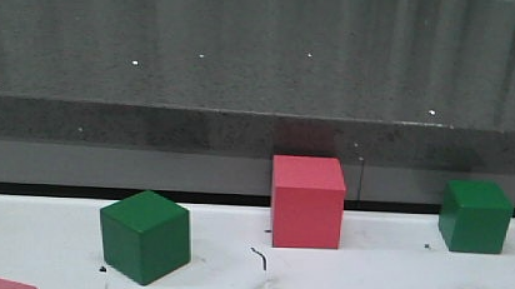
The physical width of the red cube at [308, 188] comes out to 2 in.
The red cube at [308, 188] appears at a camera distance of 20 in.
